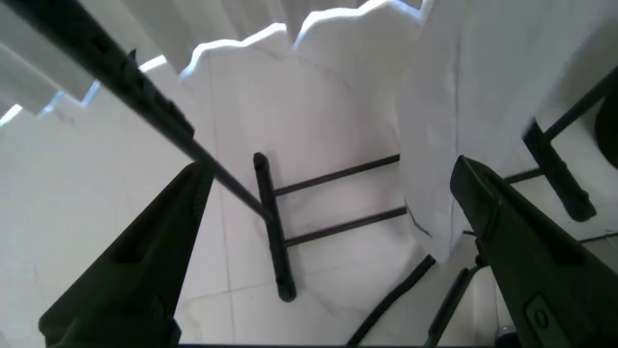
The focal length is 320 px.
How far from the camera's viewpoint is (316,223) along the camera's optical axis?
32.62 inches

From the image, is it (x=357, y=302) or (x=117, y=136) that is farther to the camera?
(x=117, y=136)

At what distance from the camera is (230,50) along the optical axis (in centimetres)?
111.7

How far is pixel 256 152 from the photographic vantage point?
0.940 metres

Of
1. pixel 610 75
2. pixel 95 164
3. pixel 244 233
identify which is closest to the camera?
pixel 610 75

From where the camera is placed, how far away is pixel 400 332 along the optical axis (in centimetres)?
70.5

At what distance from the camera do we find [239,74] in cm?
106.7

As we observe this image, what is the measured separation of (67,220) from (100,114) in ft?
1.247

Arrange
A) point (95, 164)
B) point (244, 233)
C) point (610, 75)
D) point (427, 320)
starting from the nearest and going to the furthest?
1. point (610, 75)
2. point (427, 320)
3. point (244, 233)
4. point (95, 164)

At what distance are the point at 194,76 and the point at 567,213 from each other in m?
1.164

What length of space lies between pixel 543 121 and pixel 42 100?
1602mm

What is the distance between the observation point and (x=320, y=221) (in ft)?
2.715

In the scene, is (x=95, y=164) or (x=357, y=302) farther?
(x=95, y=164)

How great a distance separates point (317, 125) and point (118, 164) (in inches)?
25.55

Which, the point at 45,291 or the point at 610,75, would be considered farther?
the point at 45,291

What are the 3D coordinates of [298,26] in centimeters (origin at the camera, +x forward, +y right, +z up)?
(106.8, -2.6, 50.7)

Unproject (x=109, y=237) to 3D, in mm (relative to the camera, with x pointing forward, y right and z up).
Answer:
(907, -575, -183)

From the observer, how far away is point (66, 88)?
3.445ft

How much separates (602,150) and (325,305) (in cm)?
78.8

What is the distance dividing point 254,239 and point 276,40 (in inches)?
27.30

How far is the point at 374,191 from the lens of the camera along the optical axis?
835 millimetres

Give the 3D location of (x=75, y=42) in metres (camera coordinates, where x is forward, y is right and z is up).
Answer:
(0.265, -0.198, 0.114)

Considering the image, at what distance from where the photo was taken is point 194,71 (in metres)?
1.107
